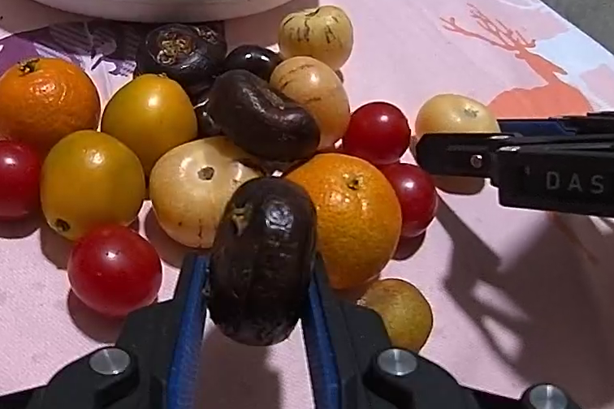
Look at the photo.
Versus the small red tomato near (116, 271), is the dark brown wrinkled fruit near (265, 246) further right or further left in the image?
=> right
Would the gripper, opening to 5.5 cm, be too small for the dark brown wrinkled fruit near (265, 246)?
=> no
